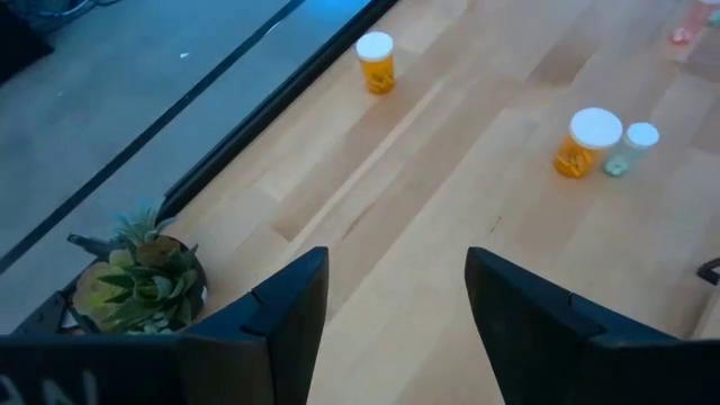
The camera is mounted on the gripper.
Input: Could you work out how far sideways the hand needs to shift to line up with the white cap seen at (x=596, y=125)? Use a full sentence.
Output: Measured left/right from the fingertips, the white cap seen at (x=596, y=125) sits 214 millimetres to the right.
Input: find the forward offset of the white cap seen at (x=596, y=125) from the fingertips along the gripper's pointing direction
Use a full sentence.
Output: The along-axis distance from the fingertips to the white cap seen at (x=596, y=125) works out to 257 millimetres.
